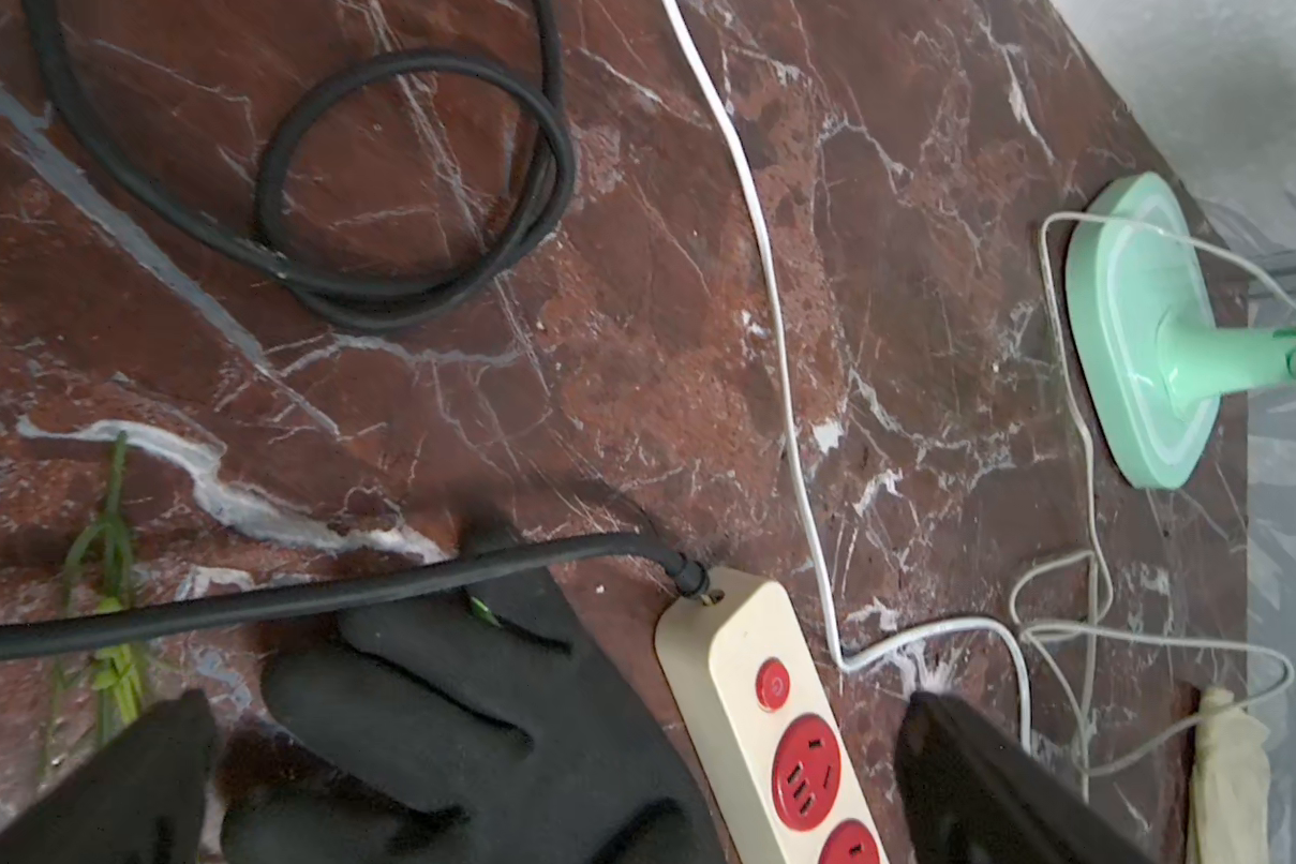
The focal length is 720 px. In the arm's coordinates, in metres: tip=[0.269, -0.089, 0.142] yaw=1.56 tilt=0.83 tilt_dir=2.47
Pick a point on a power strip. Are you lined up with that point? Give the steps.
Power strip: at (733, 654)
Going straight down, the gripper lands at: (317, 597)
Offset right in the image ≈ 0.143 m
Offset up in the image ≈ -0.032 m
Image right, in the arm's axes = (cos(yaw), sin(yaw)) = (cos(1.56), sin(1.56)) = (0.011, 1.000)
Image up, in the arm's axes = (-sin(yaw), cos(yaw)) = (-1.000, 0.011)
Move = offset right · image right + offset up · image up = 0.143 · (0.011, 1.000) + (-0.032) · (-1.000, 0.011) = (0.034, 0.143) m
Goal = tip + move = (0.269, -0.089) + (0.034, 0.143) = (0.303, 0.054) m
Distance to move = √(0.034² + 0.143²) = 0.147 m
Lined up (within 0.02 m)? 0.147 ≥ 0.02, so no
